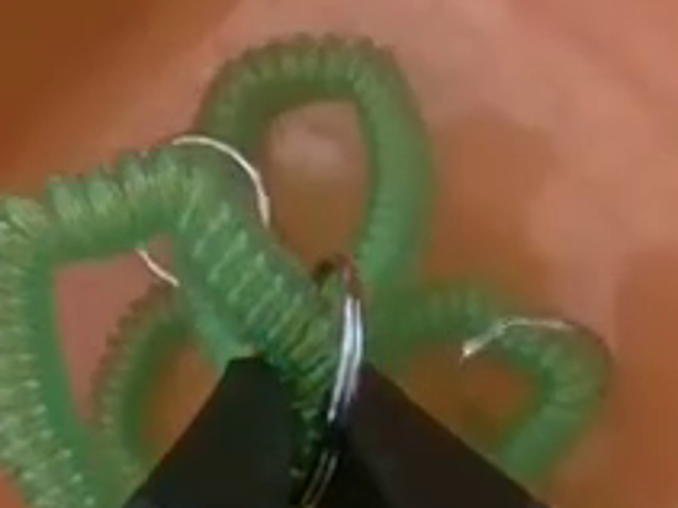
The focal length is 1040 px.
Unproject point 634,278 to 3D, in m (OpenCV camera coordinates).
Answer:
(0.047, 0.004, 0.177)

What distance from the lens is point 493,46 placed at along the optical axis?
0.178 metres

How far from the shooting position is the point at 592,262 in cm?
17.7

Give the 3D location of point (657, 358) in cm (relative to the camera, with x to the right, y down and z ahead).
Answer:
(5.1, 1.7, 17.7)

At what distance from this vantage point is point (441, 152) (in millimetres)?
178

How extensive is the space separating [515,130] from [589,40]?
18mm

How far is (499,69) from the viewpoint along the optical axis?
0.178 meters

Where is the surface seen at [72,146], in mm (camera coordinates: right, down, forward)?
(-47, -19, 179)

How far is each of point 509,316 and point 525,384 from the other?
0.035 ft

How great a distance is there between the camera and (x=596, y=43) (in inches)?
6.97

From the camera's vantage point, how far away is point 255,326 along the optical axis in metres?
0.109

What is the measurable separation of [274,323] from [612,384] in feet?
0.278

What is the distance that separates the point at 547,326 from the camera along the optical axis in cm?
16.9

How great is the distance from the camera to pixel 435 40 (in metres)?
0.178

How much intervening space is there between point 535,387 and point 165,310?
59 millimetres

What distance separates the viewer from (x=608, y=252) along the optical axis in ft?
0.582
